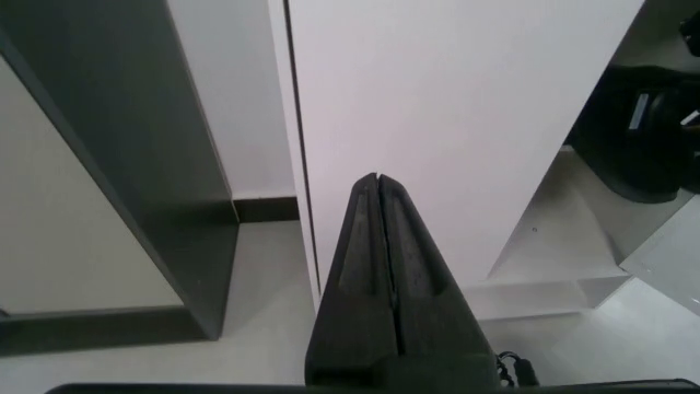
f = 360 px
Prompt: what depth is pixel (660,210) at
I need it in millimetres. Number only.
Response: 468

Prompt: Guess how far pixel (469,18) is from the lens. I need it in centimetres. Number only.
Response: 24.5

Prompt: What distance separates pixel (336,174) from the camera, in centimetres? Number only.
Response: 34.4

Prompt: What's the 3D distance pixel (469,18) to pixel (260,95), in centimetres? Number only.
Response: 39.6

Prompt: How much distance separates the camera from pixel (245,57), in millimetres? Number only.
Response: 522

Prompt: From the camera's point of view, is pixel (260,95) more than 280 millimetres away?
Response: yes

